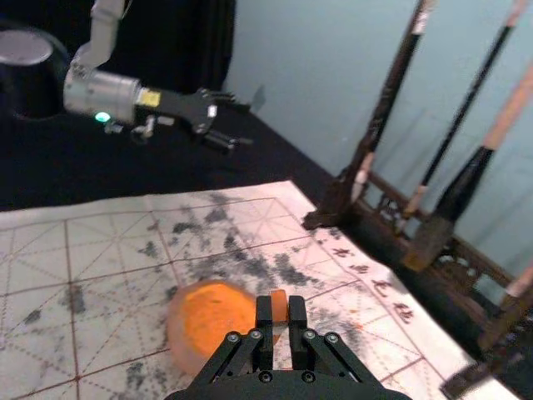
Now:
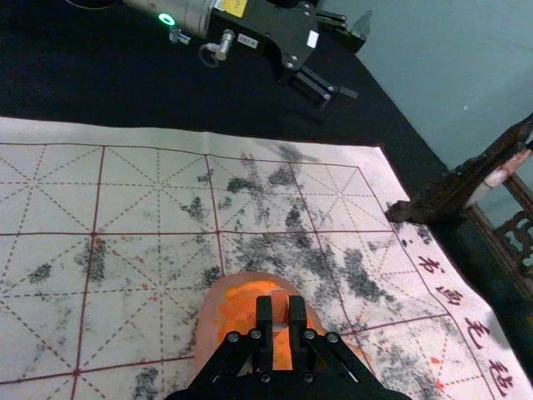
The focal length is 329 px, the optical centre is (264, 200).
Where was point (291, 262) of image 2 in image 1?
[233, 272]
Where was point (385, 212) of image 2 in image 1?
[301, 224]
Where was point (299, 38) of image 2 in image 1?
[202, 112]
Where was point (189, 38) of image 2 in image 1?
[122, 127]
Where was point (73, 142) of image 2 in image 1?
[38, 221]
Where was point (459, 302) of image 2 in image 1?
[366, 271]
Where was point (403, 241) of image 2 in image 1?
[319, 241]
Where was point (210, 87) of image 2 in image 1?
[144, 162]
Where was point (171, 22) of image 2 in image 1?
[106, 118]
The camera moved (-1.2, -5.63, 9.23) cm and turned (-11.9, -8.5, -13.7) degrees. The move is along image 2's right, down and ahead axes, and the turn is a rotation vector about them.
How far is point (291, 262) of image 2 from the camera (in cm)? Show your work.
Match in image 1: (233, 272)
Lens distortion: small
Without the rotation = (233, 272) rotated by (11.9, 8.5, 13.7) degrees = (274, 200)
Shift in y = 200 − 262 = -62 px
Pixels from centre = 200 − 200 = 0 px
Depth = (focal length × move down − pixels from centre × move ahead) ÷ shift = (329 × (-5.63) − 0 × 9.23) ÷ (-62) = (-1852.27 − 0) ÷ (-62) = -1852.27 ÷ (-62) = 29.9 cm
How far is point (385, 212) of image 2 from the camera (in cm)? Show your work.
Match in image 1: (301, 224)
Lens distortion: small
Without the rotation = (301, 224) rotated by (11.9, 8.5, 13.7) degrees = (353, 170)
Shift in y = 170 − 212 = -42 px
Pixels from centre = 170 − 200 = -30 px
Depth = (focal length × move down − pixels from centre × move ahead) ÷ shift = (329 × (-5.63) − (-30) × 9.23) ÷ (-42) = (-1852.27 − (-276.9)) ÷ (-42) = -1575.37 ÷ (-42) = 37.5 cm
